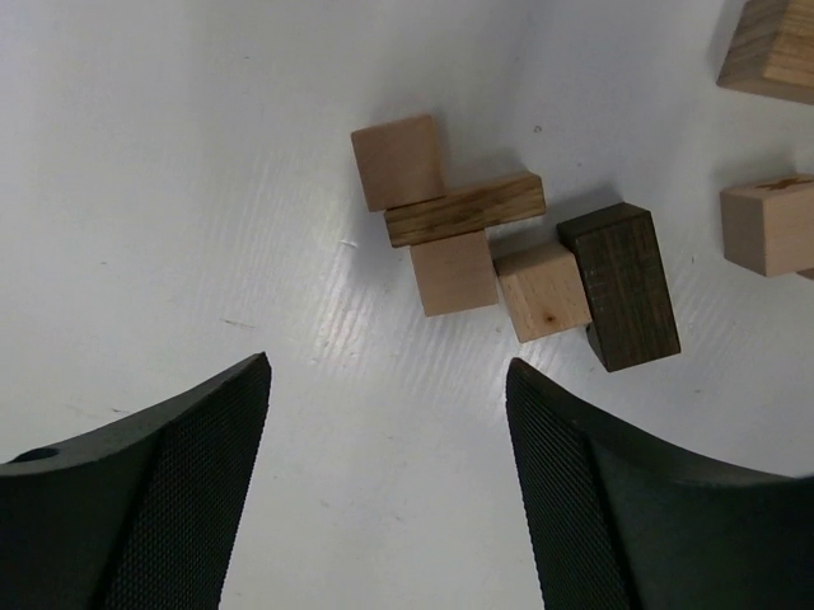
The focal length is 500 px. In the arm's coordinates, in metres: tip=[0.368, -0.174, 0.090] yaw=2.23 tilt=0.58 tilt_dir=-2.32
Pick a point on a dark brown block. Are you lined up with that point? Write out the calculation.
Dark brown block: at (612, 242)
Spot straight below the gripper: (412, 292)
Gap right in the picture: about 0.077 m
Gap up in the picture: about 0.030 m
Picture right, in the arm's axes = (cos(yaw), sin(yaw)) = (cos(2.23), sin(2.23)) = (-0.612, 0.790)
Picture up, in the arm's axes = (-sin(yaw), cos(yaw)) = (-0.790, -0.612)
Move = gap right * picture right + gap up * picture up = 0.077 * (-0.612, 0.790) + 0.030 * (-0.790, -0.612) = (-0.071, 0.042) m
Goal = tip + move = (0.368, -0.174) + (-0.071, 0.042) = (0.297, -0.132) m
Distance to move = sqrt((-0.071)^2 + 0.042^2) = 0.082 m
Lined up (within 0.02 m)? 0.082 >= 0.02, so no
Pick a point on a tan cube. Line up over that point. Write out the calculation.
Tan cube: at (541, 282)
Spot straight below the gripper: (412, 292)
Gap right in the picture: about 0.052 m
Gap up in the picture: about 0.014 m
Picture right, in the arm's axes = (cos(yaw), sin(yaw)) = (cos(2.23), sin(2.23)) = (-0.612, 0.790)
Picture up, in the arm's axes = (-sin(yaw), cos(yaw)) = (-0.790, -0.612)
Move = gap right * picture right + gap up * picture up = 0.052 * (-0.612, 0.790) + 0.014 * (-0.790, -0.612) = (-0.043, 0.033) m
Goal = tip + move = (0.368, -0.174) + (-0.043, 0.033) = (0.325, -0.141) m
Distance to move = sqrt((-0.043)^2 + 0.033^2) = 0.054 m
Lined up to begin with (within 0.02 m)? 0.054 >= 0.02, so no
